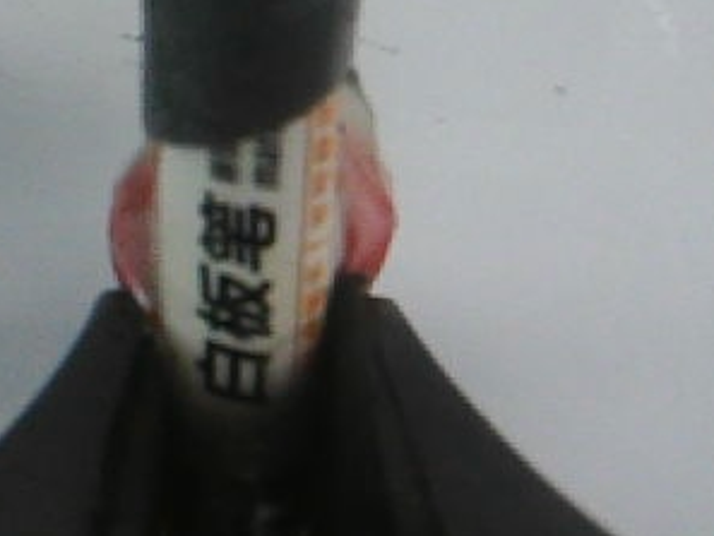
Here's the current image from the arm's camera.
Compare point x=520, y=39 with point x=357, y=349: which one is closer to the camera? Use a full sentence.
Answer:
Measured from the camera, the closer of point x=520, y=39 and point x=357, y=349 is point x=357, y=349.
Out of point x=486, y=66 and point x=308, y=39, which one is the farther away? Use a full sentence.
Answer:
Between point x=486, y=66 and point x=308, y=39, the one lying at greater depth is point x=486, y=66.
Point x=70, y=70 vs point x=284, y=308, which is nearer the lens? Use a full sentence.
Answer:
Depth-wise, of point x=70, y=70 and point x=284, y=308, the nearer is point x=284, y=308.
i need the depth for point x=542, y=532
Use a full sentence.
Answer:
Measured from the camera, point x=542, y=532 is 0.080 metres away.
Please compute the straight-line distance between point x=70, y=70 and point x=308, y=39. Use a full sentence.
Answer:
The actual distance between point x=70, y=70 and point x=308, y=39 is close to 0.162 metres.
